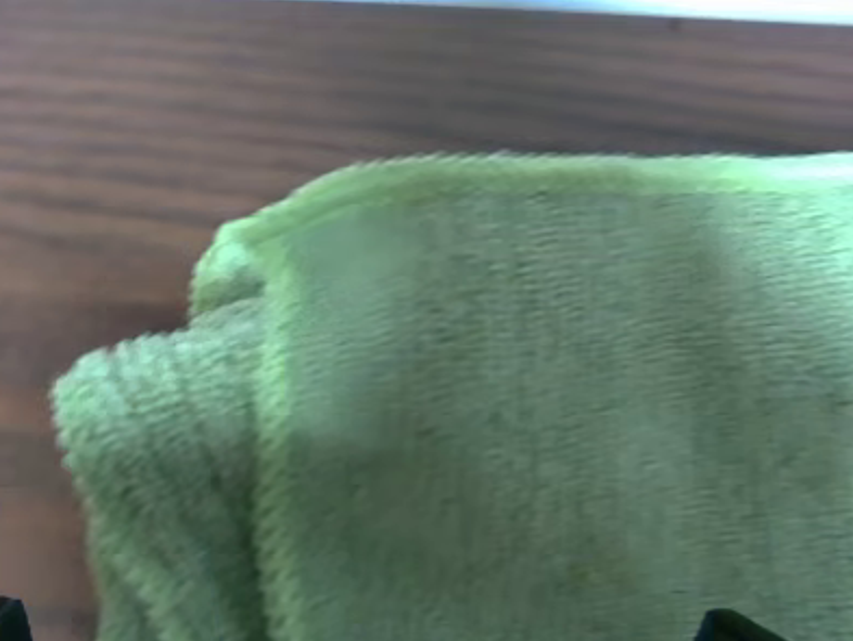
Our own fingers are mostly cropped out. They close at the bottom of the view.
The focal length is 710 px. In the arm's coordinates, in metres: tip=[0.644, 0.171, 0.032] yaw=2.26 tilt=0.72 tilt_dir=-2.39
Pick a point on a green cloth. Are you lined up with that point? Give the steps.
Green cloth: at (563, 400)
Spot straight below the gripper: (360, 624)
Error right in the picture ≈ 0.035 m
Error up in the picture ≈ 0.038 m
Picture right, in the arm's axes = (cos(yaw), sin(yaw)) = (cos(2.26), sin(2.26)) = (-0.636, 0.772)
Picture up, in the arm's axes = (-sin(yaw), cos(yaw)) = (-0.772, -0.636)
Move = error right × picture right + error up × picture up = 0.035 × (-0.636, 0.772) + 0.038 × (-0.772, -0.636) = (-0.052, 0.003) m
Target = tip + move = (0.644, 0.171) + (-0.052, 0.003) = (0.592, 0.174) m
Distance to move = √((-0.052)² + 0.003²) = 0.052 m
Lined up (within 0.02 m)? 0.052 ≥ 0.02, so no
